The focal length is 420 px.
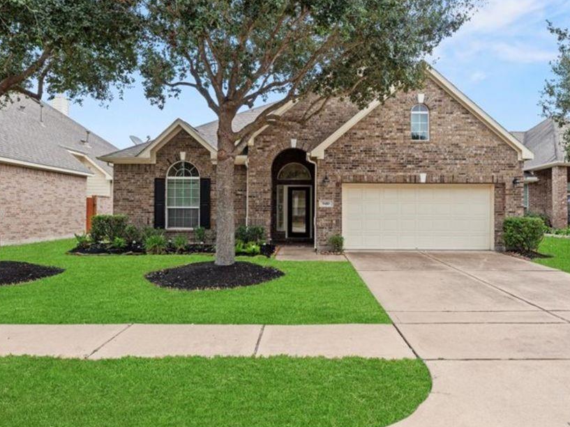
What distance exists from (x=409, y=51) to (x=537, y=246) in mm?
8106

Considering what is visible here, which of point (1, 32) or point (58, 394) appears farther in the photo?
point (1, 32)

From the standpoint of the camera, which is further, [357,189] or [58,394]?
[357,189]

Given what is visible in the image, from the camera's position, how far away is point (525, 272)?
1001 centimetres

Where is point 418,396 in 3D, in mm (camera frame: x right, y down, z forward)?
(1170, 1600, 3657)

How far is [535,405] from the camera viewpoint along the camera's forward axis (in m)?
3.49

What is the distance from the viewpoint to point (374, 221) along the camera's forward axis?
45.8 feet

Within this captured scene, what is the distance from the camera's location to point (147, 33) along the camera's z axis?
945cm

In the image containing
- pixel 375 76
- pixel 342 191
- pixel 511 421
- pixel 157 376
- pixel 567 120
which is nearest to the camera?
pixel 511 421

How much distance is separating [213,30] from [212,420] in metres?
7.63

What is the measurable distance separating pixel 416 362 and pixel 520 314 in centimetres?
294

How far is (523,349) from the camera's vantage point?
190 inches

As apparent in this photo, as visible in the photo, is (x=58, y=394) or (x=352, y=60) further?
(x=352, y=60)

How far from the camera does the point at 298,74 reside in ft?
32.2

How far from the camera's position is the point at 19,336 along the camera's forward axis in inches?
216

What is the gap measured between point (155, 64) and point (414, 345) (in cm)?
890

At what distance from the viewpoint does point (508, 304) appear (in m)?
6.93

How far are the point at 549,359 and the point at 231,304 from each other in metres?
4.52

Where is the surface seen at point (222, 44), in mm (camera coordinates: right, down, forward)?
(-1368, -3747, 9471)

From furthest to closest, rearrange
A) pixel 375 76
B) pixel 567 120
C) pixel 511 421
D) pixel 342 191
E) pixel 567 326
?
1. pixel 567 120
2. pixel 342 191
3. pixel 375 76
4. pixel 567 326
5. pixel 511 421

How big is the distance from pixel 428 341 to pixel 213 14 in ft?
20.3

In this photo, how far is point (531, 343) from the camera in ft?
16.4

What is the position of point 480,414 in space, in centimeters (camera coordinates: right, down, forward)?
(158, 163, 337)
